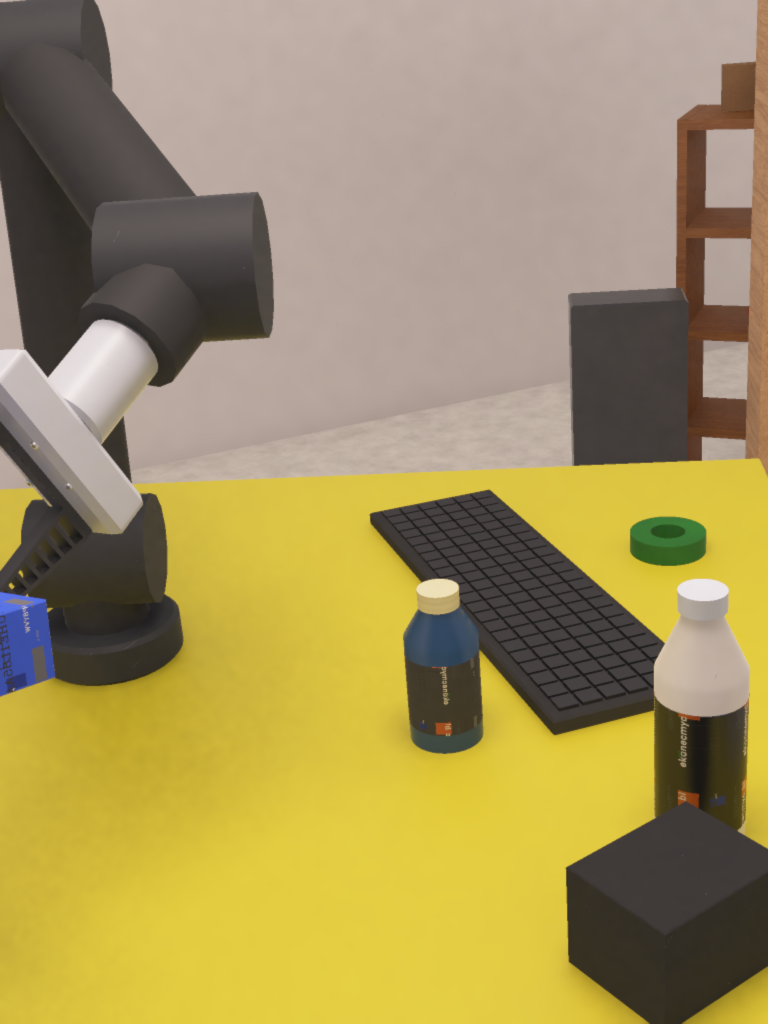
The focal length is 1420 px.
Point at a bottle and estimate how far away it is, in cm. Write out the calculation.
Position in the image: (702, 709)
Edge pixels: (654, 707), (748, 707)
Apparent span = 748 - 654 = 94 px
Physical span ≈ 5.6 cm
Distance = focal length · physical span / apparent span = 1420 · 5.6 / 94 = 84.6 cm
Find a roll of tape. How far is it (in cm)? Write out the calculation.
Position in the image: (668, 541)
Edge pixels: (630, 541), (705, 541)
Apparent span = 705 - 630 = 75 px
Physical span ≈ 6.7 cm
Distance = focal length · physical span / apparent span = 1420 · 6.7 / 75 = 126.9 cm
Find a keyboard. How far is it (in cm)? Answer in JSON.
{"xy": [530, 609], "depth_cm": 119.0}
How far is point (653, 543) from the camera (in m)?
1.287
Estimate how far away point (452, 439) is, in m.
4.012
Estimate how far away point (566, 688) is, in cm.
107.3
